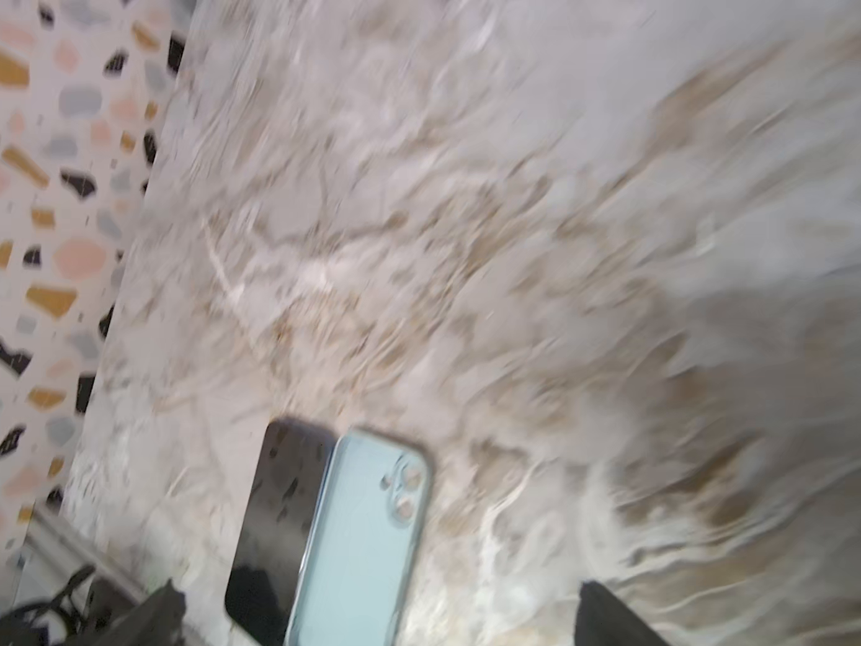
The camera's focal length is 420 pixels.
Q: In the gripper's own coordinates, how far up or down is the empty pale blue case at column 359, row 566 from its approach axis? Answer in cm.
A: Go 14.4 cm down.
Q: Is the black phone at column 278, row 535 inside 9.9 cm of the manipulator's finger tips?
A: No
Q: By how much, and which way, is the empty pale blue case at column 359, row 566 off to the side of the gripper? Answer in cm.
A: Probably 1.1 cm to the left.
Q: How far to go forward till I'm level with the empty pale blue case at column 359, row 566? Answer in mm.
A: 128 mm.
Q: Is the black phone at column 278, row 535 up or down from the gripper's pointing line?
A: It's down in the gripper's frame.
